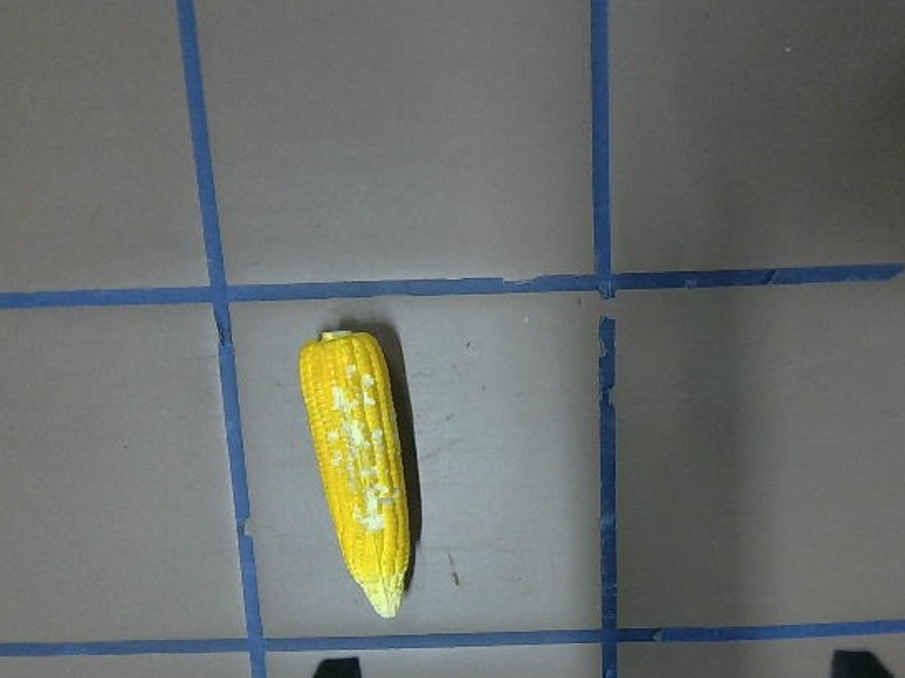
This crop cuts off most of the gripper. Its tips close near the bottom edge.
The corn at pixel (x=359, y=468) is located 0.322 m from the end effector's fingertips.
